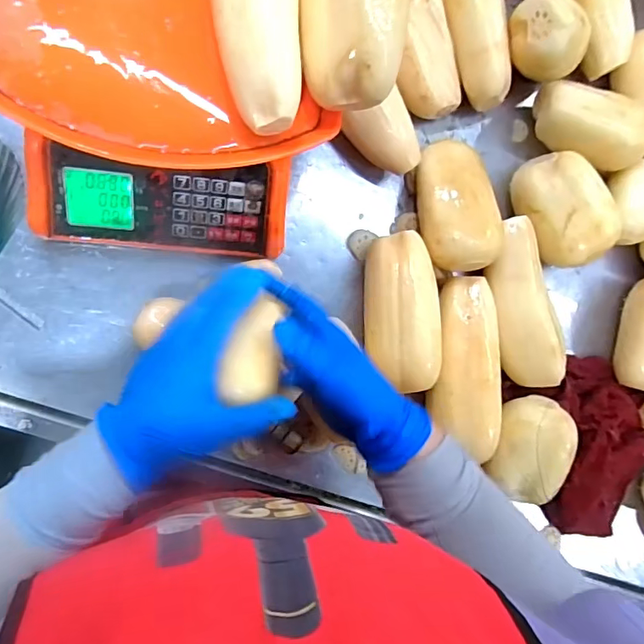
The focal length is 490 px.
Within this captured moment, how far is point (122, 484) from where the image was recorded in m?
0.302

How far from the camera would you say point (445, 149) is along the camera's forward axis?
1.770 feet

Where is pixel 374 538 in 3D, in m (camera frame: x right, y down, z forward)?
(0.027, 0.114, 0.261)

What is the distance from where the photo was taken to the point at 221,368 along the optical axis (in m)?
0.340

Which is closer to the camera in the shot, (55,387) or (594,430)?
(55,387)

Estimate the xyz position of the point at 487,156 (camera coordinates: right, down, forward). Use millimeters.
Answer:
(191, -194, 592)

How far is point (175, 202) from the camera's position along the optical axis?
0.436m

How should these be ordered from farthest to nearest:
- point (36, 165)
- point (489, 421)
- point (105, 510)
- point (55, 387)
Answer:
point (489, 421), point (55, 387), point (36, 165), point (105, 510)

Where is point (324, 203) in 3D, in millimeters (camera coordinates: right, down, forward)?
(1, -130, 534)

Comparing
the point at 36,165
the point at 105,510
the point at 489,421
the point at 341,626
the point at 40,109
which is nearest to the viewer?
the point at 341,626

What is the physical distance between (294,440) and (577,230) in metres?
0.371

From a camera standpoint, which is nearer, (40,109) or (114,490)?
(114,490)

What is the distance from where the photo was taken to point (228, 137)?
393 mm

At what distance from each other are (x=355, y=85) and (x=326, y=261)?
199 mm

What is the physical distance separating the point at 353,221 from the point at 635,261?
1.159 ft

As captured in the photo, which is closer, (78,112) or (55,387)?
(78,112)

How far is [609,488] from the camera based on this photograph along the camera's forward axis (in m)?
0.619

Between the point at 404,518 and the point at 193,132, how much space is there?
0.344m

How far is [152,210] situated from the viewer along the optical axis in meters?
0.436

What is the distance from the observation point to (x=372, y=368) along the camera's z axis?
37.1 centimetres

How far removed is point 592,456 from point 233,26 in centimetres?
56.3

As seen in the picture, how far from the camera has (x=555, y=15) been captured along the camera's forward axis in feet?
1.625

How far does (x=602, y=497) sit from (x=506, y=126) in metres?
0.453
